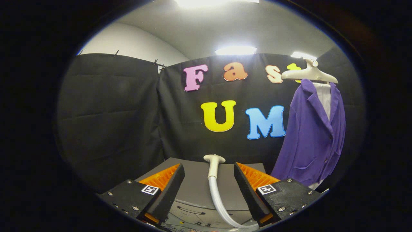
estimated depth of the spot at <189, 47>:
202.5 cm
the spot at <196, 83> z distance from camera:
102.0 cm
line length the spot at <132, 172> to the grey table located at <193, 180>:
74.0 cm
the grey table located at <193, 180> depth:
37.6 cm
